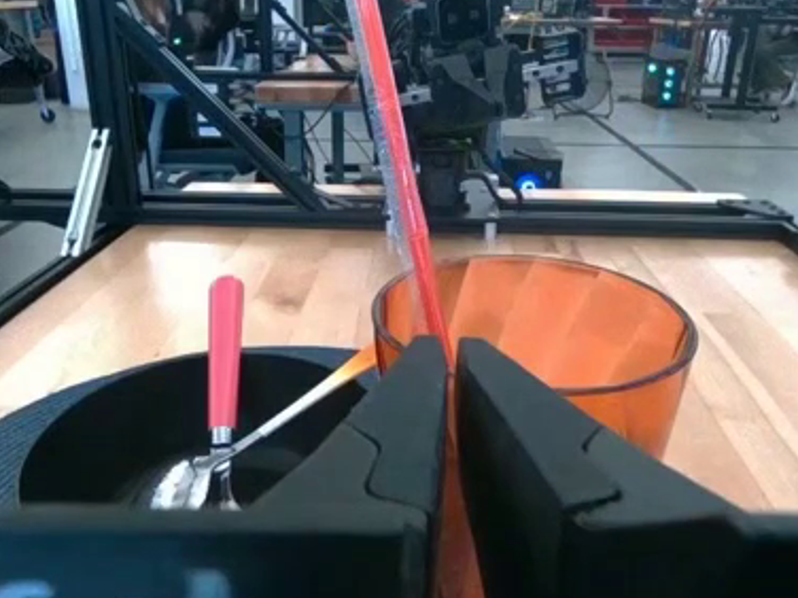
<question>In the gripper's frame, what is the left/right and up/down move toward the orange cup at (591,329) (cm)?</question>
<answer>Go 5.7 cm to the right and 4.4 cm down.</answer>
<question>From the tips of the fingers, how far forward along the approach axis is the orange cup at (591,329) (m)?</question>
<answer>Roughly 0.108 m.</answer>
